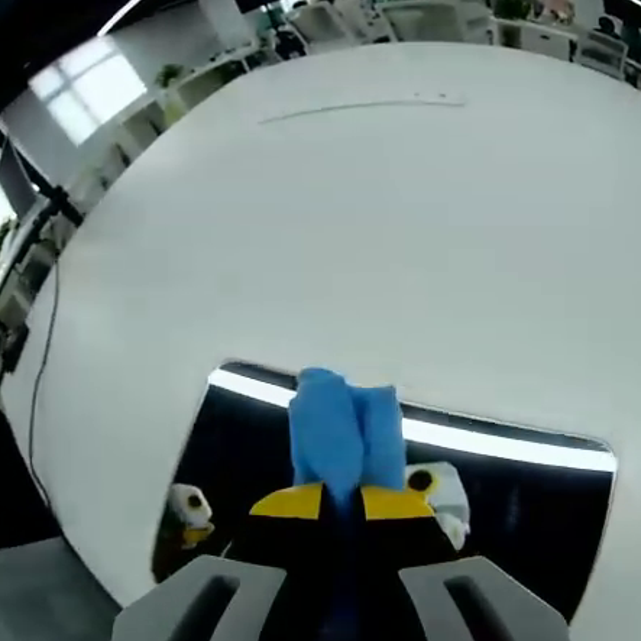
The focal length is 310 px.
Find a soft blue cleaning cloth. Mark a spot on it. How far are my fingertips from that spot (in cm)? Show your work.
Where the fingertips would meet: at (351, 473), depth ≈ 12.8 cm
Soft blue cleaning cloth: at (346, 434), depth ≈ 10.8 cm
Forward = object depth - fingertip depth = 10.8 - 12.8 = -2.0 cm
Right of the fingertips ≈ -0.4 cm
Down from the fingertips ≈ -2.4 cm
Straight-line distance = √(forward² + right² + down²) = √((-2.0)² + (-0.4)² + (-2.4)²) = 3.1 cm
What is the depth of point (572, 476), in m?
0.096
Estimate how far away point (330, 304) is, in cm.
17.9
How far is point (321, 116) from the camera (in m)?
0.319
